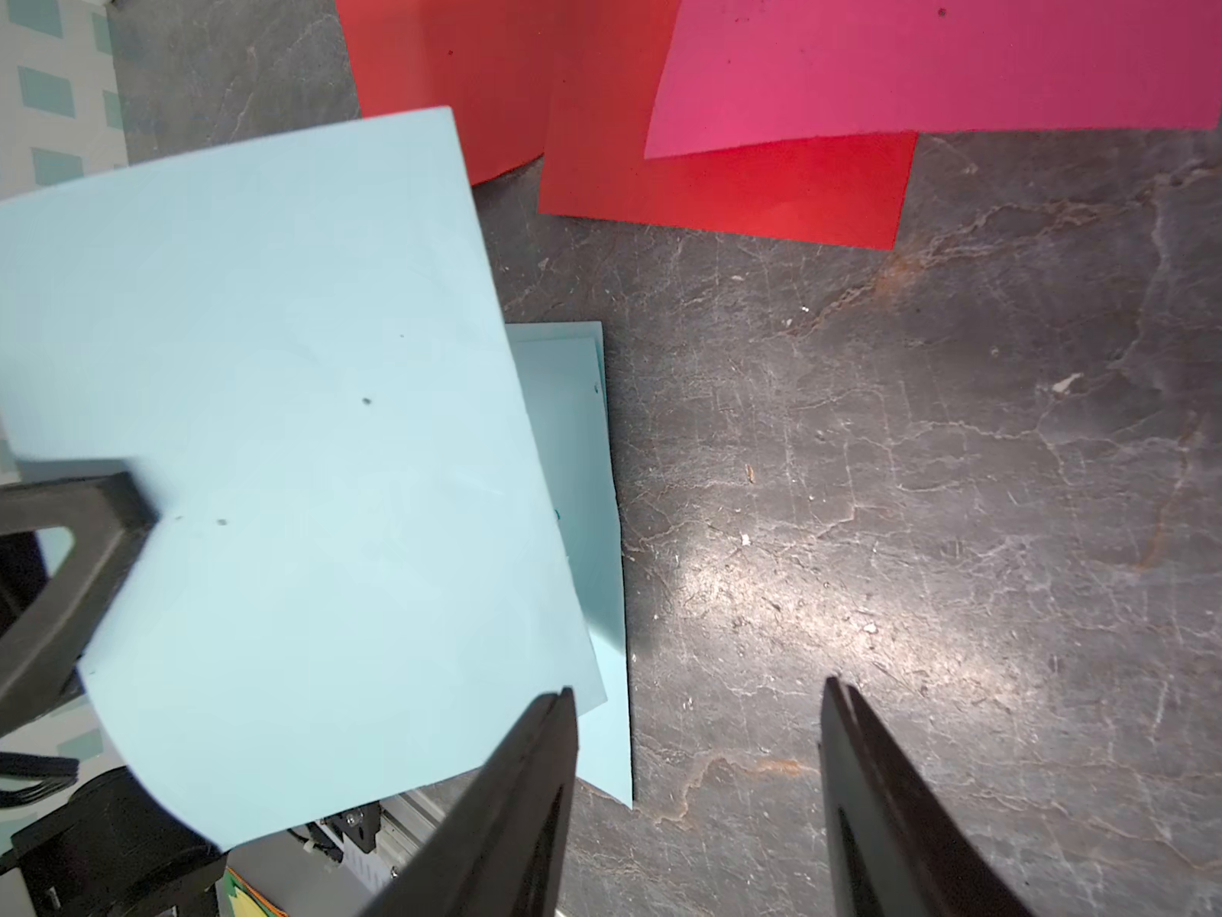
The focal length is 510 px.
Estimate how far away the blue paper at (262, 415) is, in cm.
14.6
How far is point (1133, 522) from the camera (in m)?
0.141
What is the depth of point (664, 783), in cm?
24.1
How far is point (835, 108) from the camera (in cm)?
14.3
